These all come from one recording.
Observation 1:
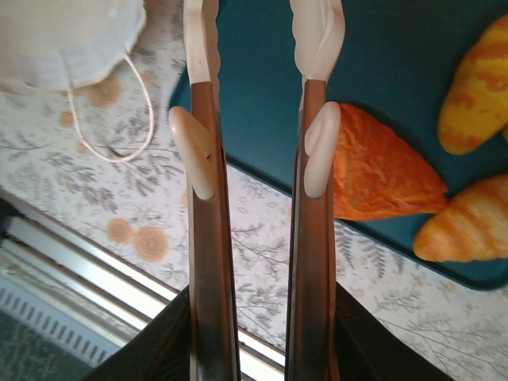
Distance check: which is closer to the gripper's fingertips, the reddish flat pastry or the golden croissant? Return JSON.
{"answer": "reddish flat pastry"}

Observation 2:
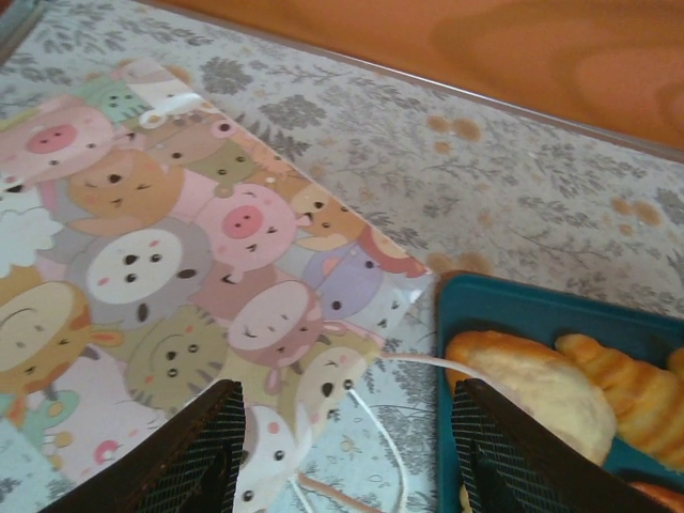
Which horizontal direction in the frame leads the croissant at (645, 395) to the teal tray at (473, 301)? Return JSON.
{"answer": "left"}

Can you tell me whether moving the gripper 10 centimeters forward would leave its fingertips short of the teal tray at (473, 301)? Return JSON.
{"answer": true}

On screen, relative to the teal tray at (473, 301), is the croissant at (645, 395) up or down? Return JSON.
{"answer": "down"}

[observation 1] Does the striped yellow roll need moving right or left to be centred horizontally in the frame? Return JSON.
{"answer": "left"}

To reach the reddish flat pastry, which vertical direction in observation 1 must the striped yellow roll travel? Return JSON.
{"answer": "down"}

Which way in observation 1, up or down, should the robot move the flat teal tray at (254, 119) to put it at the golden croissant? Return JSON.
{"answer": "down"}

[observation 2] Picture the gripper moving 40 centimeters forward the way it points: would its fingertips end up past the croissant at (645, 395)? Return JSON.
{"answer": true}

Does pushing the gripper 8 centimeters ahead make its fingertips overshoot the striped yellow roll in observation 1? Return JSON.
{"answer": false}

